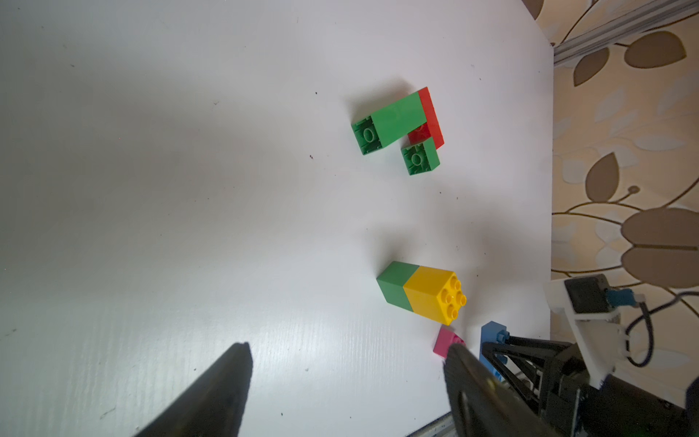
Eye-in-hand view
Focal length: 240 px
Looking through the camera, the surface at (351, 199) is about 9.6 inches away.
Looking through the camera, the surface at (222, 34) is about 7.1 inches away.
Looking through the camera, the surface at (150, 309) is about 6.0 inches away.
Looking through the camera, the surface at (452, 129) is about 13.7 inches away.
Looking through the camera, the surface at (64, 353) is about 5.2 inches away.
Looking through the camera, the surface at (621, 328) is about 9.0 inches away.
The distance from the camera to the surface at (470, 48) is 15.0 inches.
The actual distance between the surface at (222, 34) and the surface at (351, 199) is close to 6.3 inches.
